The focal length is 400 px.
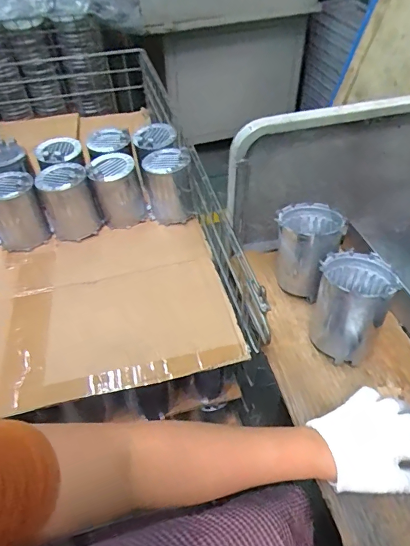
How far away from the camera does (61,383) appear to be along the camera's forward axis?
548 millimetres

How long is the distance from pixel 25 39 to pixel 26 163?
0.966m

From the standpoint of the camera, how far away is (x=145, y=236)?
0.764m

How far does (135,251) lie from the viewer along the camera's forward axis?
729 millimetres

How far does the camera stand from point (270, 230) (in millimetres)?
731

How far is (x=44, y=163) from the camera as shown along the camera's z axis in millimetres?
762

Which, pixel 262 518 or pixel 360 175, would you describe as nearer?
pixel 262 518

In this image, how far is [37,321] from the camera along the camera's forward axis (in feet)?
2.038

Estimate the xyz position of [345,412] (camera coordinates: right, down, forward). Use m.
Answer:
(0.167, 0.165, 0.479)

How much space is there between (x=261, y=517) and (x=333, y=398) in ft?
0.732

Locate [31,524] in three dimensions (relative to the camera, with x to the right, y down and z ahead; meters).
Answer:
(-0.124, 0.179, 0.286)

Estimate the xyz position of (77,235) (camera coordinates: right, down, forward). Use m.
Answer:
(-0.243, -0.072, 0.765)

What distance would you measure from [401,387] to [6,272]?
645mm

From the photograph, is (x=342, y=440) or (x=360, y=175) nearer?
(x=342, y=440)

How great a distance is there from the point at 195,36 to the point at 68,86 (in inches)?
26.24

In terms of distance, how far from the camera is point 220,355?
0.572m

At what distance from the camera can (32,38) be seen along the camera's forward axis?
4.709ft

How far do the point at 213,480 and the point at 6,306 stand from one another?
1.440 feet

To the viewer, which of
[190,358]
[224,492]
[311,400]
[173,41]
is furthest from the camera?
[173,41]

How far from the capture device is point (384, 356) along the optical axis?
56.5 centimetres

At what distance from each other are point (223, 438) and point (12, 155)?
63.6 centimetres

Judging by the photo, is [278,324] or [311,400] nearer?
[311,400]

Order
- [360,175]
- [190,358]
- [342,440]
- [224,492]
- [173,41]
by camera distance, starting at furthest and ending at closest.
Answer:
[173,41] → [360,175] → [190,358] → [342,440] → [224,492]
